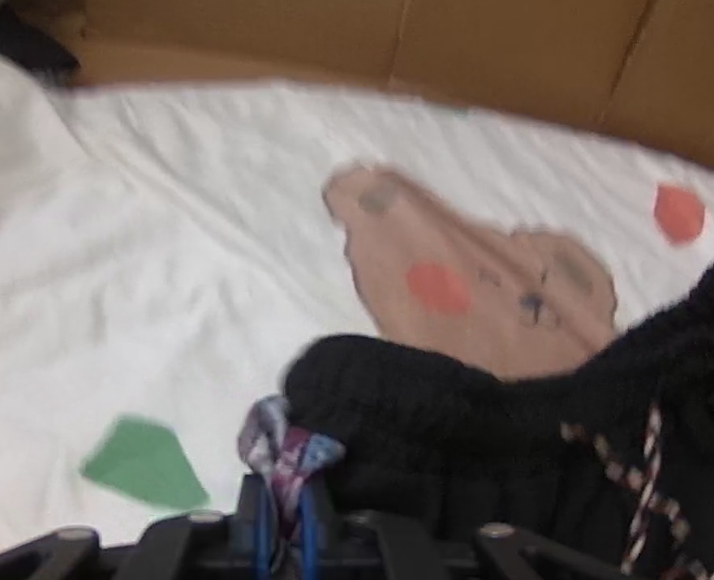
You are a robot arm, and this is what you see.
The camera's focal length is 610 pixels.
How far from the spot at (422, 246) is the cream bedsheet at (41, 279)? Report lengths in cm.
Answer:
21.9 centimeters
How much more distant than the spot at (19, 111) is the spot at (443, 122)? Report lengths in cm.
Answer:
13.6 centimeters
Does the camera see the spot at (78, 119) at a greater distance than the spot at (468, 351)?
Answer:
Yes
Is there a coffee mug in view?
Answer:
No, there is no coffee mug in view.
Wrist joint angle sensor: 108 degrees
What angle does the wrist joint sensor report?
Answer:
The wrist joint sensor reports 108 degrees.
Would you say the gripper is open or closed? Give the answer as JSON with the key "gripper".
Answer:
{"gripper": "closed"}
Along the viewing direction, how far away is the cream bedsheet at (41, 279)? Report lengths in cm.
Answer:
28.8 centimeters
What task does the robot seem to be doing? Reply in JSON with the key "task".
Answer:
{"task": "handling fabric items in a cardboard box"}
